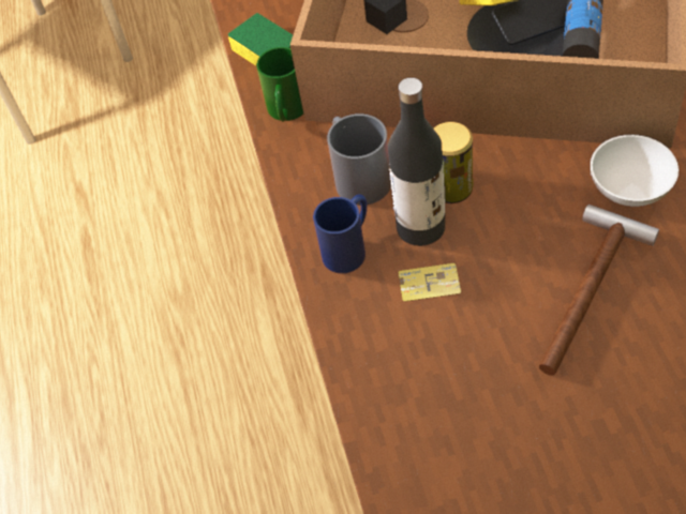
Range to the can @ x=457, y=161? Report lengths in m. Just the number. 1.48
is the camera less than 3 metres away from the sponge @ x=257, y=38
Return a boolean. true
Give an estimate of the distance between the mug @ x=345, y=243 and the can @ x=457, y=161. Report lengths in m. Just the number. 0.21
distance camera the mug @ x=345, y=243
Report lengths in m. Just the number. 1.45
